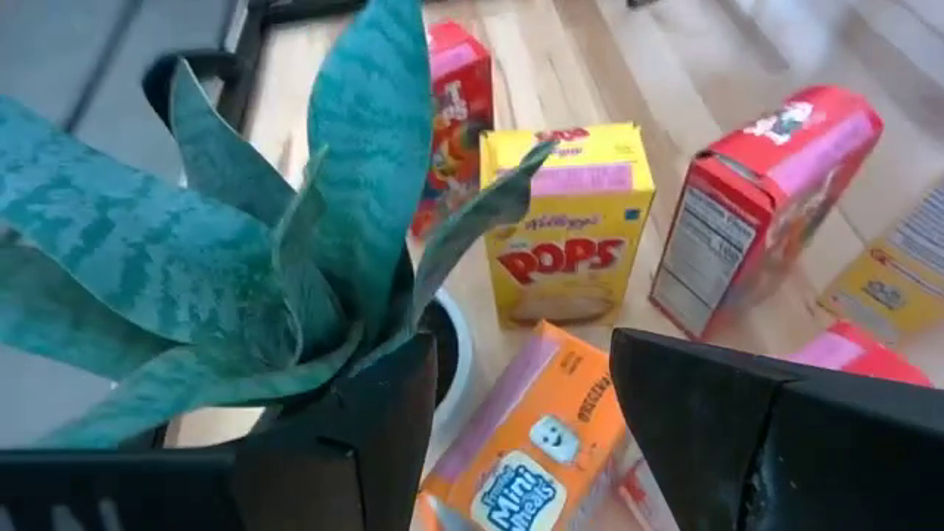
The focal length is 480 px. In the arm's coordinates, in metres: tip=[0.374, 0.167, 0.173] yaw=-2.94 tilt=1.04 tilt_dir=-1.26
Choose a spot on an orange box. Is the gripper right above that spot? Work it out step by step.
Orange box: pixel (533, 441)
Going straight down, the gripper lands at: (539, 438)
Error right in the picture ≈ -0.002 m
Error up in the picture ≈ -0.002 m
Picture right, in the arm's axes = (cos(yaw), sin(yaw)) = (cos(-2.94), sin(-2.94)) = (-0.980, -0.200)
Picture up, in the arm's axes = (-sin(yaw), cos(yaw)) = (0.200, -0.980)
Move = error right · picture right + error up · picture up = -0.002 · (-0.980, -0.200) + (-0.002) · (0.200, -0.980) = (0.002, 0.002) m
Target = tip + move = (0.374, 0.167) + (0.002, 0.002) = (0.376, 0.169) m
Length of the move = √(0.002² + 0.002²) = 0.003 m
Lined up (within 0.02 m)? 0.003 < 0.02, so yes
